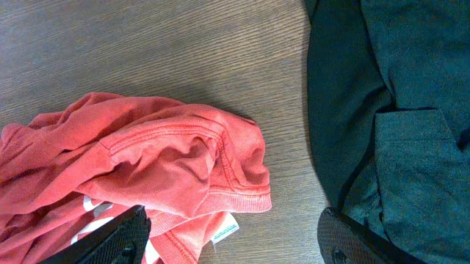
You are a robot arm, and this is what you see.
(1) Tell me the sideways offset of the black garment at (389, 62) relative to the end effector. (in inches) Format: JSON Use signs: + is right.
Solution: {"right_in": 4.6}
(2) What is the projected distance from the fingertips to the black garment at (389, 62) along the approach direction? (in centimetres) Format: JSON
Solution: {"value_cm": 11.2}
